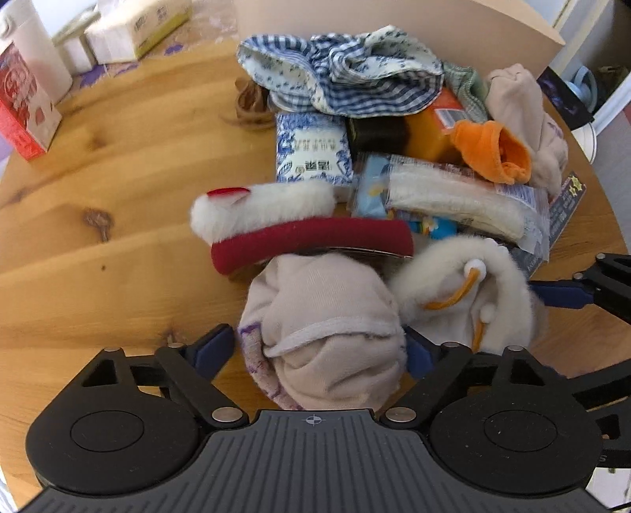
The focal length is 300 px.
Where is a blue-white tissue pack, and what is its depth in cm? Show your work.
Position in the image: (311, 154)
Edges: (276, 150), (350, 150)
Size in the image = 350 - 276 = 74 px
Actual size ~ 4.1 cm
Distance from the camera = focal length * actual size / size in the image = 300 * 4.1 / 74 = 16.6 cm
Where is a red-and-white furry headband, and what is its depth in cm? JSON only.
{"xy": [299, 233], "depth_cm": 12.8}
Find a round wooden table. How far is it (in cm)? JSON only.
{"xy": [98, 205], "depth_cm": 16.6}
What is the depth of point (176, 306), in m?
0.151
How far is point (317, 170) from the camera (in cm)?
15.2
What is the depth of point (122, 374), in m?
0.071
